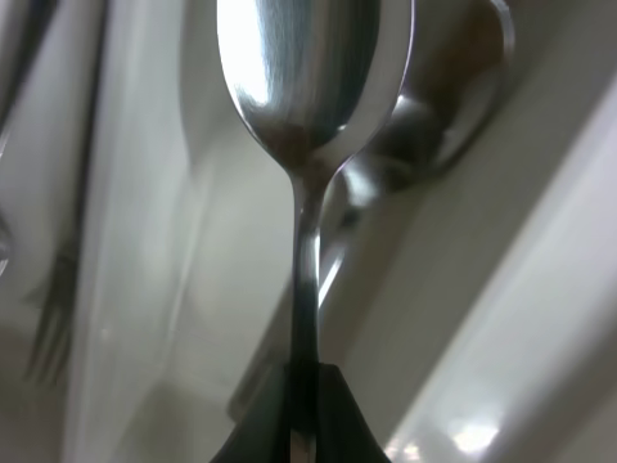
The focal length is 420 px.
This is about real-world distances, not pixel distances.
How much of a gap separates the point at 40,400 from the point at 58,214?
102mm

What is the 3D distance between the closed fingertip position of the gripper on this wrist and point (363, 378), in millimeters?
91

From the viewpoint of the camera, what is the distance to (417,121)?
11.9 centimetres

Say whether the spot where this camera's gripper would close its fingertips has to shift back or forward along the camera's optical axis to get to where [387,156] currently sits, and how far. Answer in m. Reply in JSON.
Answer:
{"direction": "forward", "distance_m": 0.030}

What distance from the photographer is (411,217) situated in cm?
14.7

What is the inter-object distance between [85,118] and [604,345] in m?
0.209

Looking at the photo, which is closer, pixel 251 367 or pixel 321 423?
pixel 321 423

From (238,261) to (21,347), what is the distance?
0.376 feet

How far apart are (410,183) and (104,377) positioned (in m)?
0.163

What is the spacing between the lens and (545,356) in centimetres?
16.5

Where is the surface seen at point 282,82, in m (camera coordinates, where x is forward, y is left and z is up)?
(0.089, 0.006, 0.032)

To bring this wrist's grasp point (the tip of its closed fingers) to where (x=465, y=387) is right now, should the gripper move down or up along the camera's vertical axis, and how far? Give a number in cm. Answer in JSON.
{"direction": "down", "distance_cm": 3.1}

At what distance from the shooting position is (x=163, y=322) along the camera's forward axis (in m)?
0.181

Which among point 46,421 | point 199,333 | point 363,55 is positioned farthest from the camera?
point 46,421

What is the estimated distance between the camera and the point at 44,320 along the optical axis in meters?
0.181

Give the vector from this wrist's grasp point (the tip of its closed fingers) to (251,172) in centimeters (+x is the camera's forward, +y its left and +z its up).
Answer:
(5.2, 1.8, 5.5)

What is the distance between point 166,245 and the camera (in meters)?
0.165

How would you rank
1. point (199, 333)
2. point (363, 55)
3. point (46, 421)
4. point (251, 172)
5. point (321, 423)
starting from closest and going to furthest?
1. point (321, 423)
2. point (363, 55)
3. point (251, 172)
4. point (199, 333)
5. point (46, 421)

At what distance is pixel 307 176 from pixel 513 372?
0.133m

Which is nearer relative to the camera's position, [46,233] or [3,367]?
[46,233]

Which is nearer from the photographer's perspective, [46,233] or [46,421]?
[46,233]

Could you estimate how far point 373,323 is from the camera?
0.542 feet

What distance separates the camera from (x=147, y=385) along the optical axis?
0.198 metres

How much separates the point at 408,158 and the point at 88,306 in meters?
0.144

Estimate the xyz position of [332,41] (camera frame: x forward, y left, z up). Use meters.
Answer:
(0.087, -0.005, 0.040)

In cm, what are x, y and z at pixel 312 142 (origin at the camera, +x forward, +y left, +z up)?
(9.1, -0.1, 1.9)

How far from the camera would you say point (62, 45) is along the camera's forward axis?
13.4cm
